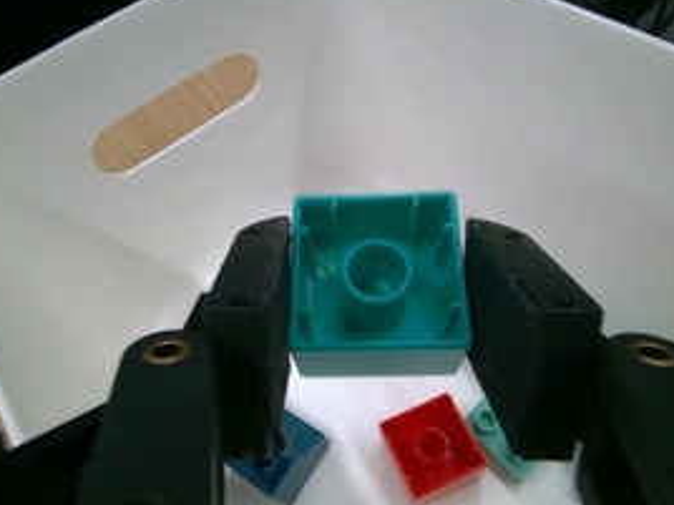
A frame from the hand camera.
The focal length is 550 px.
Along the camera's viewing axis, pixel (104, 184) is 23.2 centimeters out.
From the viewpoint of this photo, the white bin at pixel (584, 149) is 19.0 centimeters away.
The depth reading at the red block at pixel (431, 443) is 21.7 centimeters.
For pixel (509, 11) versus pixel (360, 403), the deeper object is pixel (360, 403).
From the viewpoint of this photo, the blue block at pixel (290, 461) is 21.6 centimeters away.
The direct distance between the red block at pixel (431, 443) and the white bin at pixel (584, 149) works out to 12.5 centimeters.
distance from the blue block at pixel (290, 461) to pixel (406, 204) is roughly 15.3 centimeters
